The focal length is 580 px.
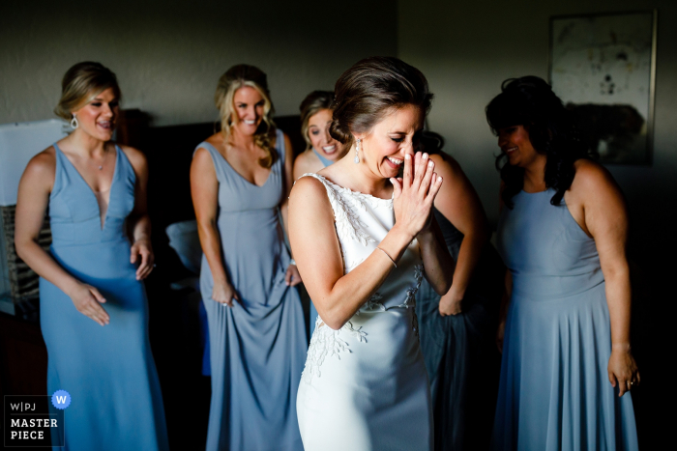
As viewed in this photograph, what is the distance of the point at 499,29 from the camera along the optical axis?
5.61 m

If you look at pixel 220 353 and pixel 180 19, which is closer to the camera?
pixel 220 353

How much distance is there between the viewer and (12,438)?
263cm

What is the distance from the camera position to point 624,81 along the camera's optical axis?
4.93 meters

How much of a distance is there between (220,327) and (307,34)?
2987 millimetres

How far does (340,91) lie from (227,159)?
50.3 inches

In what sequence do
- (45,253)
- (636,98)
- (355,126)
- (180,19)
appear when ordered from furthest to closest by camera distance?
(636,98)
(180,19)
(45,253)
(355,126)

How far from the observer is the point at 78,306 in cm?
211

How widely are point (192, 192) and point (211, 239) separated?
0.23 meters

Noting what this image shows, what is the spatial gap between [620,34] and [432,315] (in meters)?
3.81

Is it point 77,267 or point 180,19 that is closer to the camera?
point 77,267

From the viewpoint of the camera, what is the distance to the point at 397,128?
1.37m

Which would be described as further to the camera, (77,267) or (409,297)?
(77,267)

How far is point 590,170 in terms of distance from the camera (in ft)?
6.12

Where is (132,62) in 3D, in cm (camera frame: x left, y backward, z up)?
(119, -335, 95)

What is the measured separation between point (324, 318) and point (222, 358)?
1.40m

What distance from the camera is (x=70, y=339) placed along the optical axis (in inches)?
88.4

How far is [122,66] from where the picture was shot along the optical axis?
3.28m

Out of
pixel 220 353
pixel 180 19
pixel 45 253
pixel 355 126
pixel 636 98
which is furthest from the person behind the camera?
pixel 636 98

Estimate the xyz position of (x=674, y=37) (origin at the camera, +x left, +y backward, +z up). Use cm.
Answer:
(-274, -471, 154)

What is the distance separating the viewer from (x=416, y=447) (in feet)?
4.97

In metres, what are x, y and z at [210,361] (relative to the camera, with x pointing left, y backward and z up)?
(0.62, -2.79, -0.66)

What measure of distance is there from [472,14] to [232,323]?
4430mm
